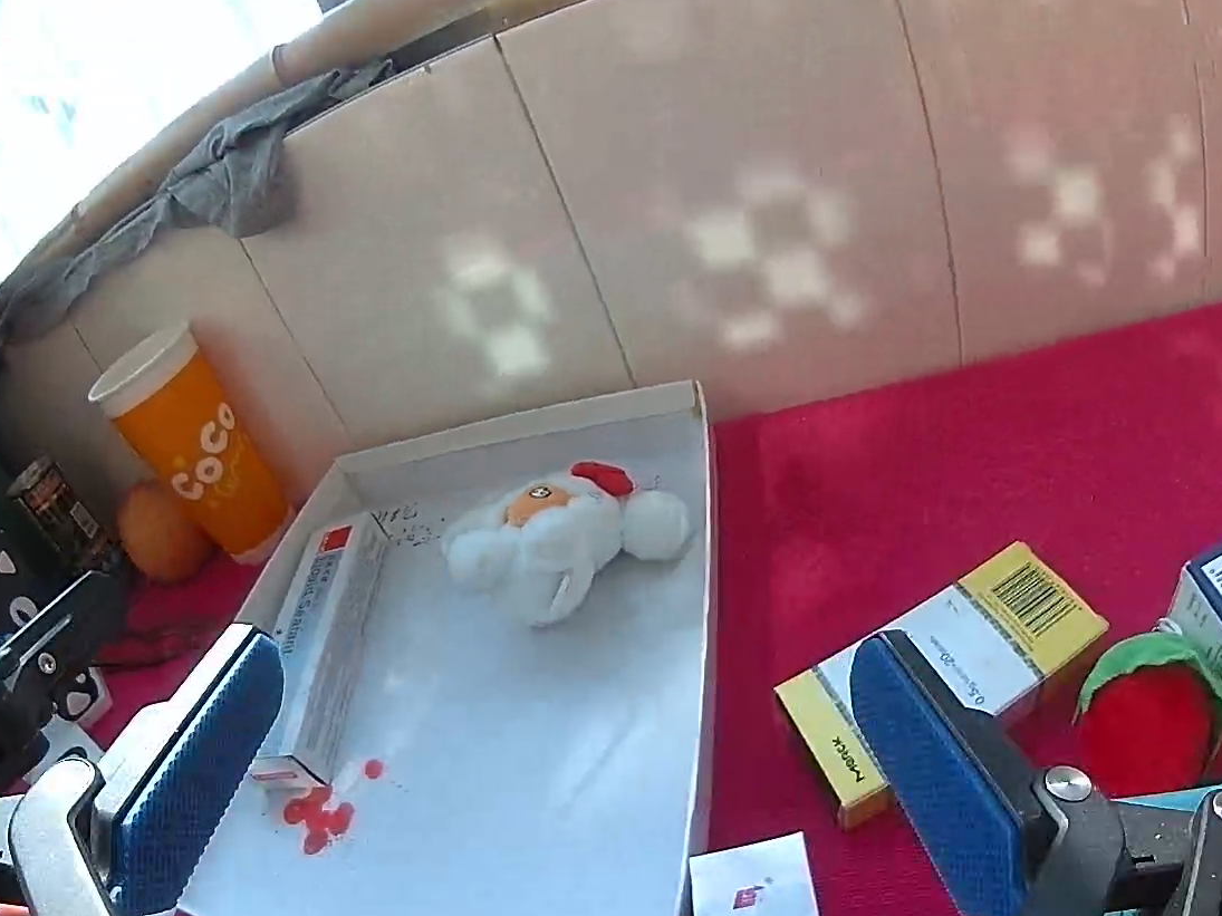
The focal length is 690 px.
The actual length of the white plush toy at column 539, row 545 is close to 10.4 cm.
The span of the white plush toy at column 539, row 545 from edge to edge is 5.4 cm.
